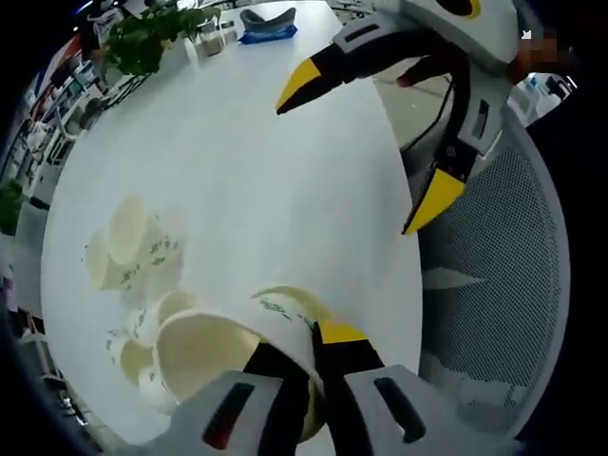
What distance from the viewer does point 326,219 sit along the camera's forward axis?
232mm

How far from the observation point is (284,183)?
245 millimetres

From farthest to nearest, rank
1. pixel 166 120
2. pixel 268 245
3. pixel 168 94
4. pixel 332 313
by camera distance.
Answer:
1. pixel 168 94
2. pixel 166 120
3. pixel 268 245
4. pixel 332 313

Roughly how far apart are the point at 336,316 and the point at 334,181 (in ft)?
0.526

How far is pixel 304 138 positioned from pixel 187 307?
26.7cm

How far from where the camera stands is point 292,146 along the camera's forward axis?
26.2 cm

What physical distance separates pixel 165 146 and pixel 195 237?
19.8cm

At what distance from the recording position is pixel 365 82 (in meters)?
0.318

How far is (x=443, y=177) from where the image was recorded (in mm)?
96

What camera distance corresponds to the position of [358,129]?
0.275 meters

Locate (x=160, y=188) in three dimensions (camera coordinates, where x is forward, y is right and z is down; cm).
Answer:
(24.5, -23.1, -6.0)

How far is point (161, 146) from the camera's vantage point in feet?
0.887

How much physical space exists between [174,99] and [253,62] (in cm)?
20.5

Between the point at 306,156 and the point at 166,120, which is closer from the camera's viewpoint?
the point at 306,156

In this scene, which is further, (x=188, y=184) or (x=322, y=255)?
(x=188, y=184)

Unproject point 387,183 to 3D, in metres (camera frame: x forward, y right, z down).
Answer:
(0.248, 0.102, -0.058)

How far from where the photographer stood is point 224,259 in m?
0.217
